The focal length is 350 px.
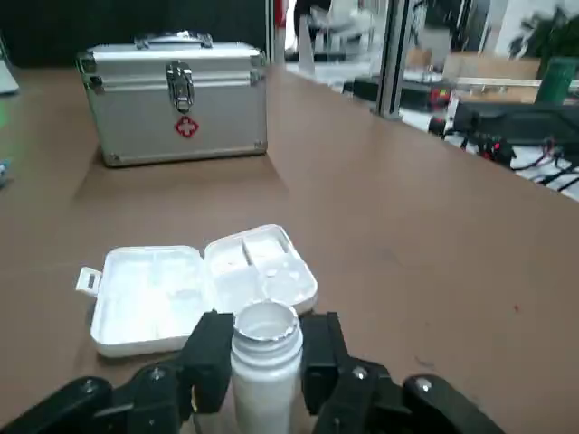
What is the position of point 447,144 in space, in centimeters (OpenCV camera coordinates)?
(28.6, -14.1, 64.2)

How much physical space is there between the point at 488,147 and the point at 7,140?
86.2cm

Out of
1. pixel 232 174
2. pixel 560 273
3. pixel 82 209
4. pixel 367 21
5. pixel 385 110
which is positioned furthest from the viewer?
pixel 367 21

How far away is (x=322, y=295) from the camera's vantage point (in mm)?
288

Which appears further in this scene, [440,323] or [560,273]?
[560,273]

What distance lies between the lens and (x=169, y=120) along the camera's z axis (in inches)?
19.93

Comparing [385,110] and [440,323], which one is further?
[385,110]

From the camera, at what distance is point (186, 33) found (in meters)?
0.502

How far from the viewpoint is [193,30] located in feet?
5.176

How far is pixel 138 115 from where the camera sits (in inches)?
19.34

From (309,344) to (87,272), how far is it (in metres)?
0.198

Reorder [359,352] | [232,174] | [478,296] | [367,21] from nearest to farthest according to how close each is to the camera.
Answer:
[359,352]
[478,296]
[232,174]
[367,21]

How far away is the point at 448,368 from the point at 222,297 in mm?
164

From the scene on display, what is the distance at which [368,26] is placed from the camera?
136.3 centimetres

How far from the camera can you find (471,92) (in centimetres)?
107.8

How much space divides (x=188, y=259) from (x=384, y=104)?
25.47 inches

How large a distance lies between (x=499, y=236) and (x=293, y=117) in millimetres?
539

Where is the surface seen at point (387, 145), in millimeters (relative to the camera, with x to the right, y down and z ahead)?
(173, -137, 634)

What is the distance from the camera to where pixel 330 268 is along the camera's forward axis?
31.9 cm

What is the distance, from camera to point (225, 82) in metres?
0.503

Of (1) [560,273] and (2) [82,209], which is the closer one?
(1) [560,273]

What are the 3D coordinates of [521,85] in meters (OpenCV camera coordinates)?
(0.691, -0.408, 1.045)

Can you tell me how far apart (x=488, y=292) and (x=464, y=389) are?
107mm
